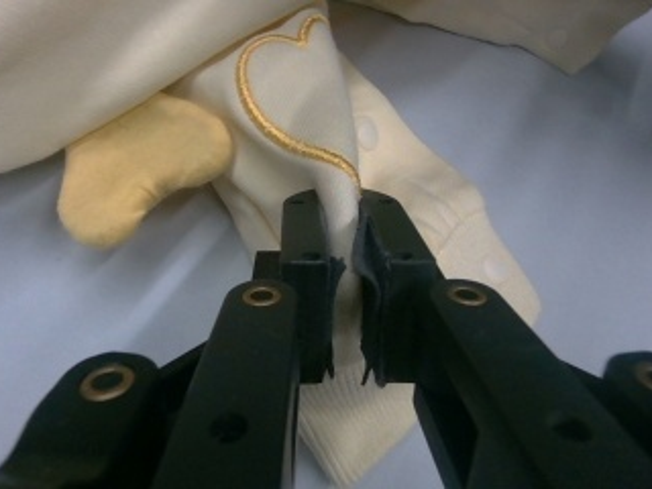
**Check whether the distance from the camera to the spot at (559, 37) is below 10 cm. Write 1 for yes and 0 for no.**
0

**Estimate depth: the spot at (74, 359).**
10.2 cm

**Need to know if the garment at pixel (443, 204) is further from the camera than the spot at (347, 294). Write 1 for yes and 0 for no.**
1

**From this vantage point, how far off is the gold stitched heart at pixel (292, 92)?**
10.5 cm

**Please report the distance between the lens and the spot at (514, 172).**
17.9 cm

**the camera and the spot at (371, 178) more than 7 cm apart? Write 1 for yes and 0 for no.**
1

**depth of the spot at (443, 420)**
7.4 cm

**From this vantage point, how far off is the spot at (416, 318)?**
8.2 cm

